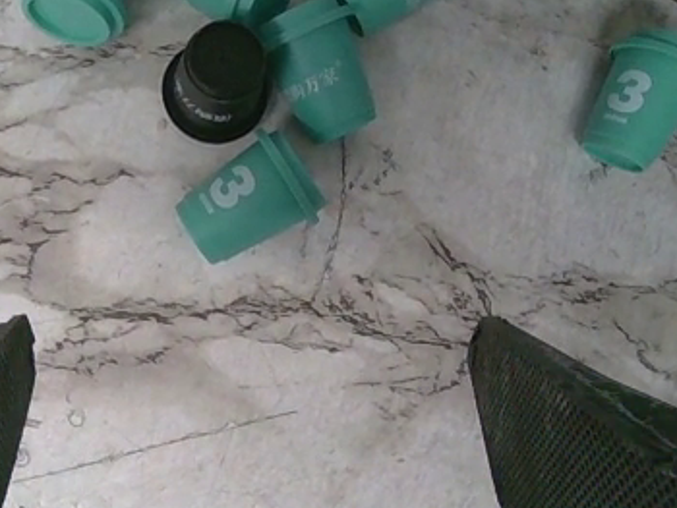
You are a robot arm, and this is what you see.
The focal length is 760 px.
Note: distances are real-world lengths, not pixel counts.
### How far is it from the spot at (x=453, y=111) over to the spot at (x=88, y=176)?
~13.4cm.

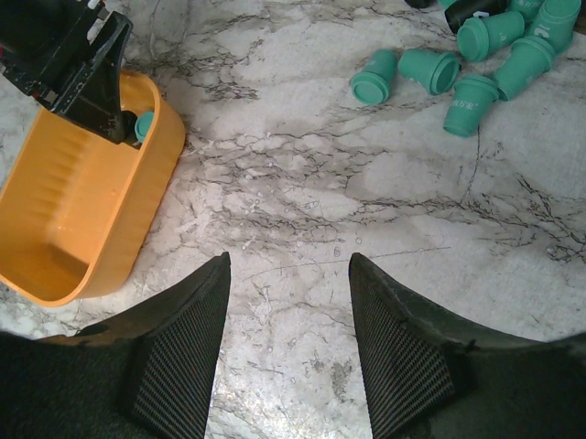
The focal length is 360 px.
### How far is it from the spot at (x=303, y=313) over to the spot at (x=152, y=384)?
~26.0cm.

